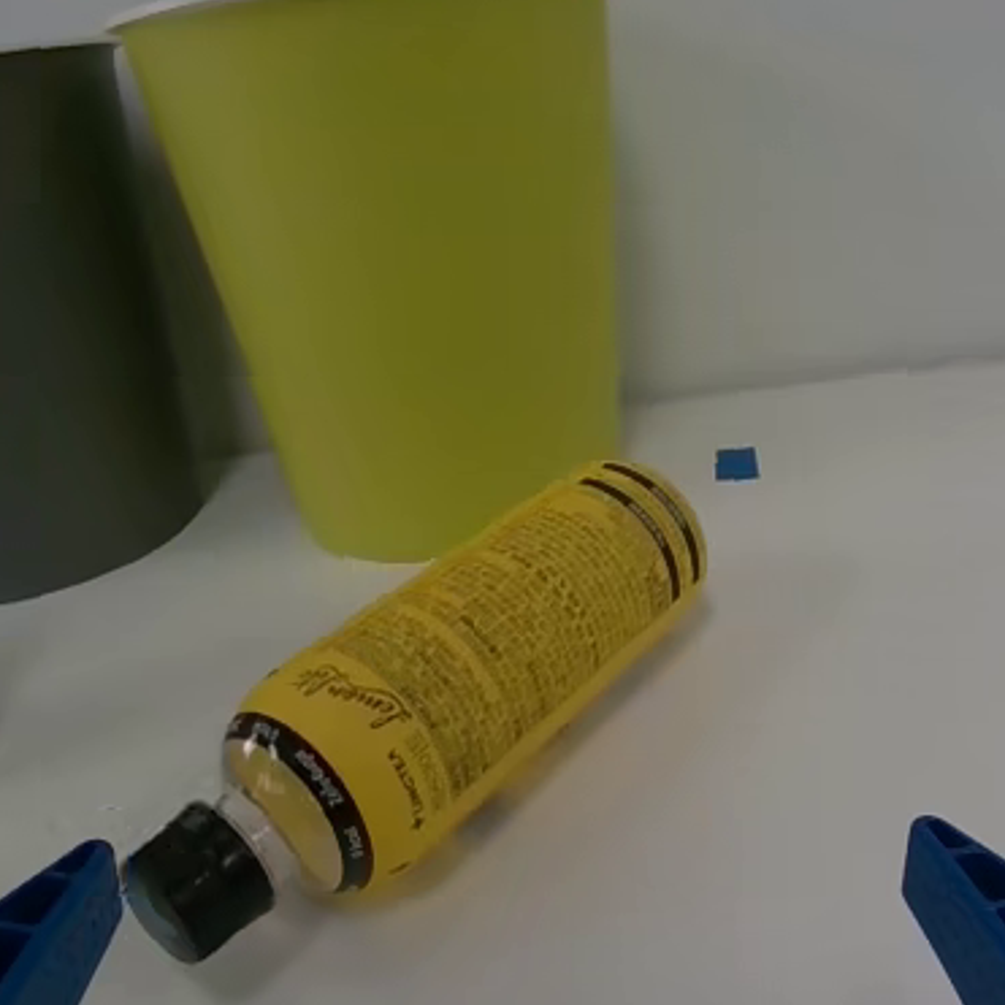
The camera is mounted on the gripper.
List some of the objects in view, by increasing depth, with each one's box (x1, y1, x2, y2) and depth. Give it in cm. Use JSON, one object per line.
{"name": "yellow bottle", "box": [125, 461, 707, 962], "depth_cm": 25.6}
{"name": "blue square sticker", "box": [715, 447, 758, 482], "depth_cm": 50.7}

